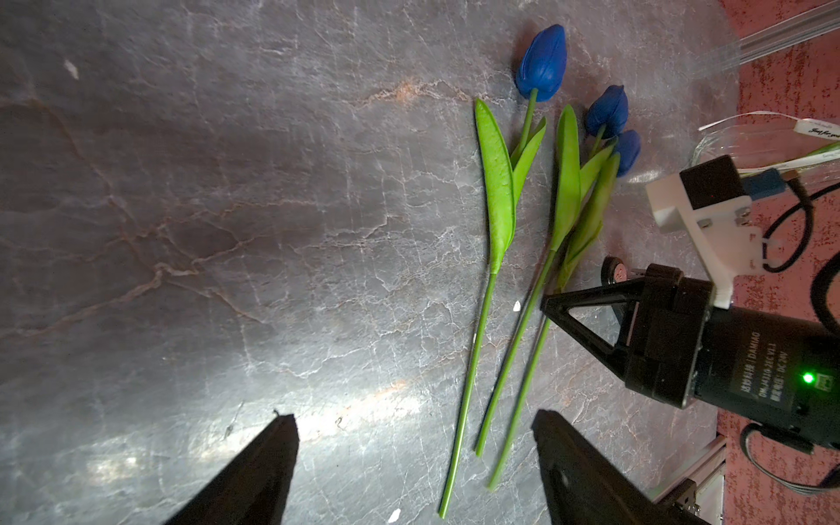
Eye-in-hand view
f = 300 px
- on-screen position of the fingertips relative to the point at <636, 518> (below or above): above
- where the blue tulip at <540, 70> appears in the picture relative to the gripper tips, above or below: above
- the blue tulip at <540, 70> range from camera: 20.7 cm
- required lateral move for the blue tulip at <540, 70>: right
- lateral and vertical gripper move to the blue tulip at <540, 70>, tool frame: 8.8 cm right / 10.6 cm up
